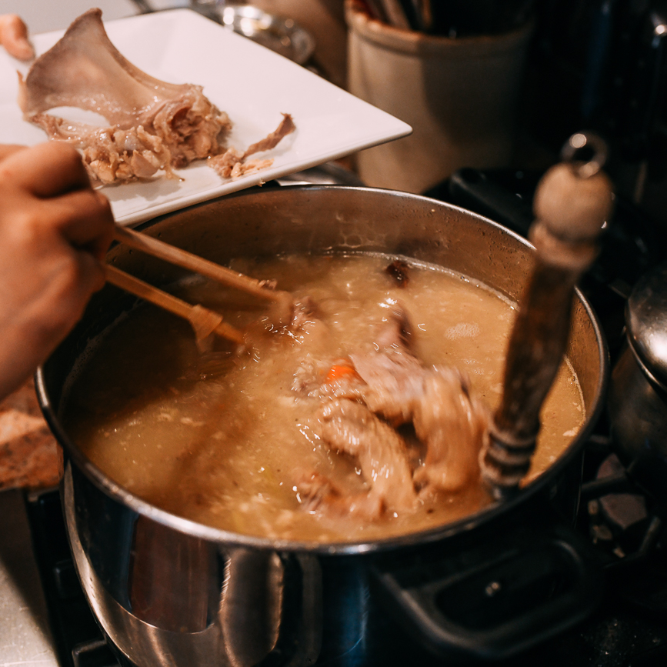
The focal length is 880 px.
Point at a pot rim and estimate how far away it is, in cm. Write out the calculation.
Position in the image: (365, 545)
Endpoints: (85, 473), (605, 393)
Size in the image = √((605 − 85)² + (473 − 393)²) = 526 px
Actual size ≈ 24.6 cm
Depth = focal length × actual size / size in the image = 880 × 24.6 / 526 = 41.2 cm
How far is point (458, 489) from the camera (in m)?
0.510
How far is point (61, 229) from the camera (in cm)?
44.2
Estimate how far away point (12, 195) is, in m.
0.432
